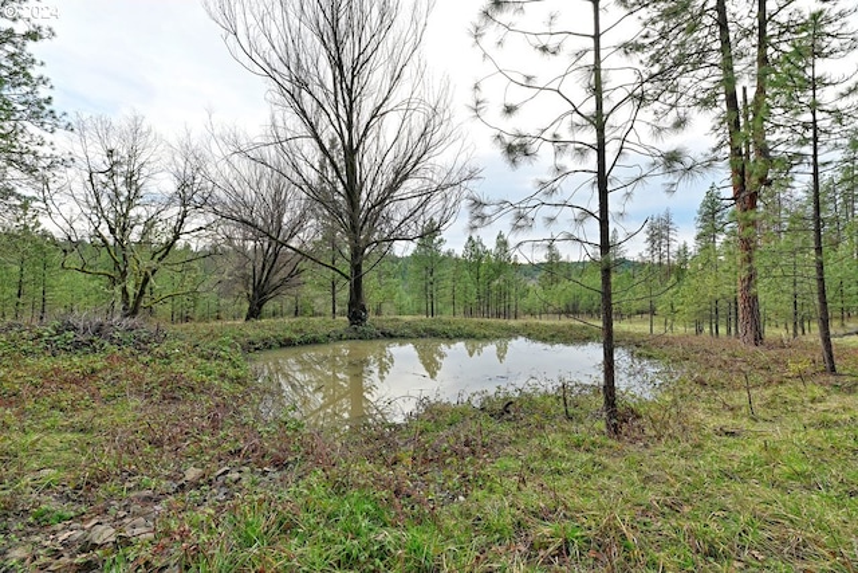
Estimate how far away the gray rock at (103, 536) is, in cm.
197.3
